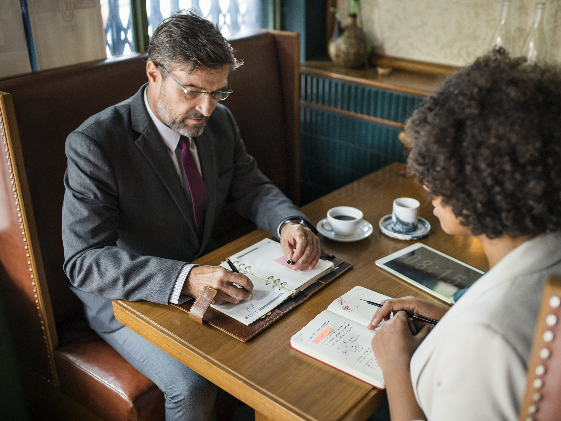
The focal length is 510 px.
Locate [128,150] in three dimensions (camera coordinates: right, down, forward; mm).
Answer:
(-468, -185, 1558)

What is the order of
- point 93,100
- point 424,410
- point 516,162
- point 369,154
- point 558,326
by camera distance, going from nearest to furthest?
point 558,326 < point 516,162 < point 424,410 < point 93,100 < point 369,154

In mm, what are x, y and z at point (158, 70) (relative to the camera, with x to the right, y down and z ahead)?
(-379, -435, 1574)

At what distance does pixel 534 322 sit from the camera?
2.54 feet

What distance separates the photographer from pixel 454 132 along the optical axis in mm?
854

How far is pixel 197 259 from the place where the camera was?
1489 millimetres

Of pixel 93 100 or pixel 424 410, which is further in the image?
pixel 93 100

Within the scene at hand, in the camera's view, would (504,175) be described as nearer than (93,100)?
Yes

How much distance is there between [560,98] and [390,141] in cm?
176

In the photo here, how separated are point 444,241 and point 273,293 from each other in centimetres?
63

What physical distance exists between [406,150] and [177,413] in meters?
1.43

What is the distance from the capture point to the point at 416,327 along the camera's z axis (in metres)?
1.19

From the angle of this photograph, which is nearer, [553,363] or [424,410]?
[553,363]

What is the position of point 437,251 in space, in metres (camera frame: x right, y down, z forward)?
(0.48, 0.13, 1.55)

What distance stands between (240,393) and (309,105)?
2.05 meters

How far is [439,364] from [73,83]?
146 centimetres

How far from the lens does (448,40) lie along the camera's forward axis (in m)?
2.54

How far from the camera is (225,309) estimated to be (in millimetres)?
1253

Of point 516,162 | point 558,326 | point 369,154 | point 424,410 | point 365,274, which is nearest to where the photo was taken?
point 558,326

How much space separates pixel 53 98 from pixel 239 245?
77 cm

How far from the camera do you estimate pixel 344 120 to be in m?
2.72

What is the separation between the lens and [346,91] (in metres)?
2.65

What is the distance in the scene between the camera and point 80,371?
1636 mm
